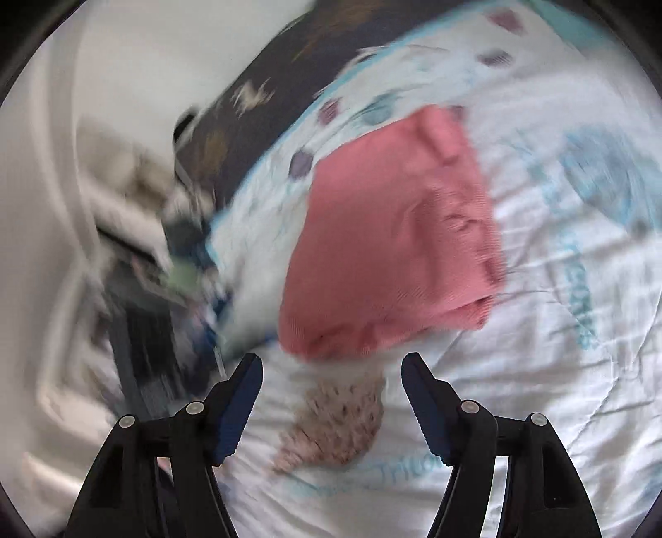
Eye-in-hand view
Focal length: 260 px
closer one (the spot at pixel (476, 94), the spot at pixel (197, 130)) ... The spot at pixel (476, 94).
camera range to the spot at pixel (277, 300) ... 28.9 cm.
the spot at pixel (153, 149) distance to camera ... 123.5 cm.
